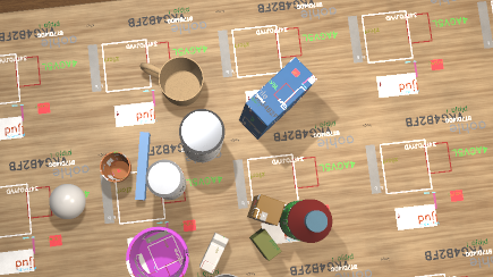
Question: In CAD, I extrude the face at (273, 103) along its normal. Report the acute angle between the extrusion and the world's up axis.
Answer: 0 deg

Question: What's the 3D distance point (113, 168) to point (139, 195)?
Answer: 0.07m

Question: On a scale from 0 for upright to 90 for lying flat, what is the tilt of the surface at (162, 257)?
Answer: 90 deg

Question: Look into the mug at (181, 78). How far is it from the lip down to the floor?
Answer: 0.06m

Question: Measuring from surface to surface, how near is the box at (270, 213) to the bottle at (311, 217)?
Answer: 0.01m

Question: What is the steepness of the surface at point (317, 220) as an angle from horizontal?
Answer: 0 deg

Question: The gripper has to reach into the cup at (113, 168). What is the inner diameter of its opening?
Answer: 0.04m

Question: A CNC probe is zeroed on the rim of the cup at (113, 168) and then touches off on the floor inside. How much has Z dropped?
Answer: 0.05m

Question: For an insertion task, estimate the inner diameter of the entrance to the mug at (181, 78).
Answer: 0.07m

